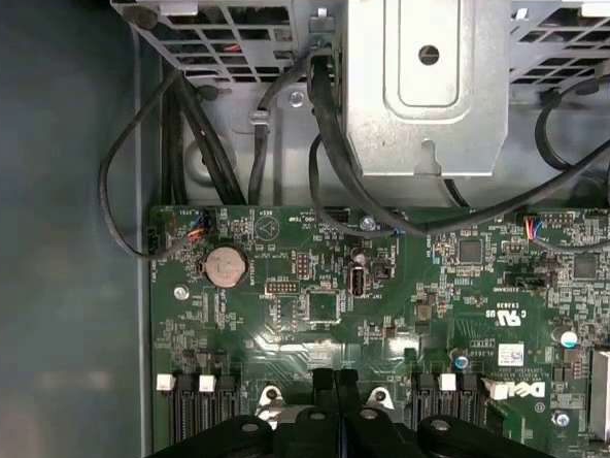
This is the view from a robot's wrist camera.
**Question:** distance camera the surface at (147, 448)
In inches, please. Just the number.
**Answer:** 8.3

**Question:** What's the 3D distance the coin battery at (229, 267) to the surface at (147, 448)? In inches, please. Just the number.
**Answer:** 4.1

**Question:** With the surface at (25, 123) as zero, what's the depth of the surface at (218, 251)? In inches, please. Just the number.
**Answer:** 3.1

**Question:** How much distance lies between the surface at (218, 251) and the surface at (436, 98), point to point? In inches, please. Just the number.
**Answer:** 4.9

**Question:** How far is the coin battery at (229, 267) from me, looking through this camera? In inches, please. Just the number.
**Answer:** 7.9

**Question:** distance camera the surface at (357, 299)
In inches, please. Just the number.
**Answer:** 8.1

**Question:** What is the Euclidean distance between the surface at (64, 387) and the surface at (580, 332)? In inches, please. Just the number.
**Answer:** 9.2

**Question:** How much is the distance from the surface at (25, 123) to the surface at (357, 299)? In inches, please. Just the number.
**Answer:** 6.1

